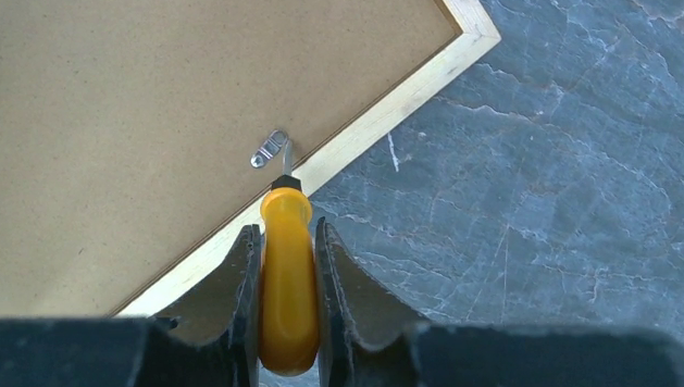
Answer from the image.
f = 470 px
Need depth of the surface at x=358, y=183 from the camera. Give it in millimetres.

256

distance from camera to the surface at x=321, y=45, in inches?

9.1

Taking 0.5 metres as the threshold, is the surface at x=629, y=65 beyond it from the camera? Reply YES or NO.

NO.

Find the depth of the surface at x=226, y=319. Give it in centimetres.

7.5

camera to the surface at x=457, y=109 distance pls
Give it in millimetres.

260

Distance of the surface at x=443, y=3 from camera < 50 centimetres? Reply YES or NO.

YES.

